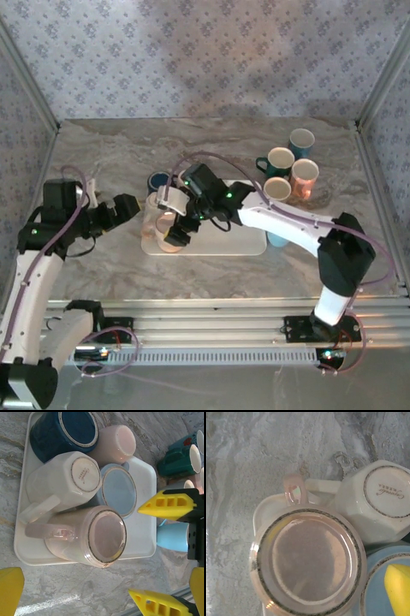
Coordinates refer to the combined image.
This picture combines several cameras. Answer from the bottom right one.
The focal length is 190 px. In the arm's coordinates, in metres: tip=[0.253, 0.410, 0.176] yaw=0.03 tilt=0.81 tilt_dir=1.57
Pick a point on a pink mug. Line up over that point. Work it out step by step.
Pink mug: pixel (307, 564)
Where the gripper would land: (289, 575)
Error right in the image: about 0.012 m
Error up in the image: about 0.007 m
Image right, in the arm's axes = (cos(yaw), sin(yaw)) = (cos(0.03), sin(0.03)) = (1.000, 0.030)
Image up, in the arm's axes = (-sin(yaw), cos(yaw)) = (-0.030, 1.000)
Move = error right * image right + error up * image up = 0.012 * (1.000, 0.030) + 0.007 * (-0.030, 1.000) = (0.012, 0.007) m
Target = tip + move = (0.253, 0.410) + (0.012, 0.007) = (0.265, 0.417) m
Distance to move = sqrt(0.012^2 + 0.007^2) = 0.014 m
Lined up already (within 0.02 m)? 0.014 < 0.02, so yes
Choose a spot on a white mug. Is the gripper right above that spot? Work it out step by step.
White mug: pixel (381, 500)
Where the gripper would land: (289, 575)
Error right in the image: about 0.075 m
Error up in the image: about 0.054 m
Image right, in the arm's axes = (cos(yaw), sin(yaw)) = (cos(0.03), sin(0.03)) = (1.000, 0.030)
Image up, in the arm's axes = (-sin(yaw), cos(yaw)) = (-0.030, 1.000)
Move = error right * image right + error up * image up = 0.075 * (1.000, 0.030) + 0.054 * (-0.030, 1.000) = (0.073, 0.056) m
Target = tip + move = (0.253, 0.410) + (0.073, 0.056) = (0.326, 0.466) m
Distance to move = sqrt(0.073^2 + 0.056^2) = 0.092 m
Lined up (within 0.02 m)? 0.092 >= 0.02, so no
